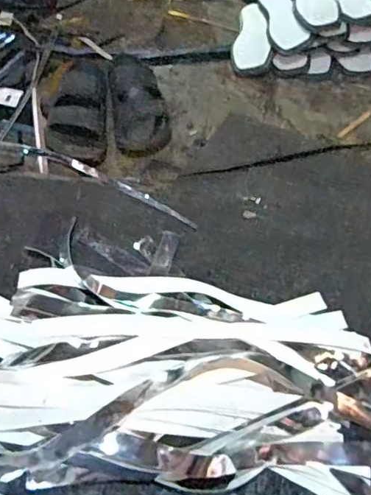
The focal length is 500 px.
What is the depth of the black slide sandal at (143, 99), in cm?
100.9
